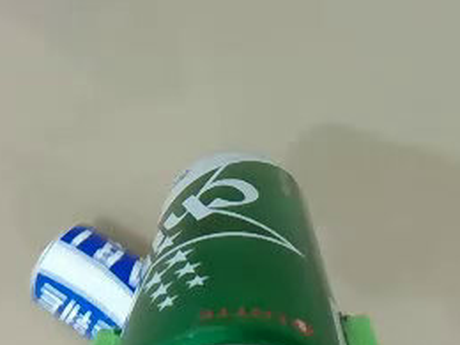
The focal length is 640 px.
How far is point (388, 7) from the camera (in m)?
0.281
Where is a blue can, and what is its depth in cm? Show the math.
Pixel: (84, 280)
Opposite edges: (64, 322), (111, 240)
Span in the image = √((111 - 64)² + (322 - 240)²) = 95 px
True span ≈ 5.1 cm
Distance from the camera = focal length × true span / span in the image = 640 × 5.1 / 95 = 34.4 cm
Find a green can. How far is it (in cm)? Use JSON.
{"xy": [230, 310], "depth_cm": 10.1}
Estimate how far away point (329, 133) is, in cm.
31.0
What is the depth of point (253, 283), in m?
0.109
